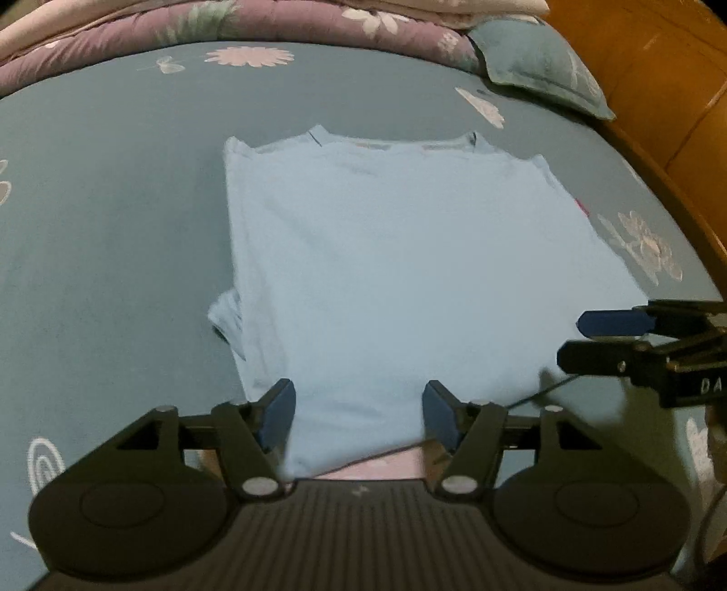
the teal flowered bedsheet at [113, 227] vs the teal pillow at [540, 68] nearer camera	the teal flowered bedsheet
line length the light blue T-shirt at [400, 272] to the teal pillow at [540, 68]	698mm
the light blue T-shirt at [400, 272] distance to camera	217mm
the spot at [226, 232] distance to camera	207mm
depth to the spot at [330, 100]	351mm
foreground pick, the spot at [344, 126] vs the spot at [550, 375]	the spot at [550, 375]
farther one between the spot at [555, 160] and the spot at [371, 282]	the spot at [555, 160]
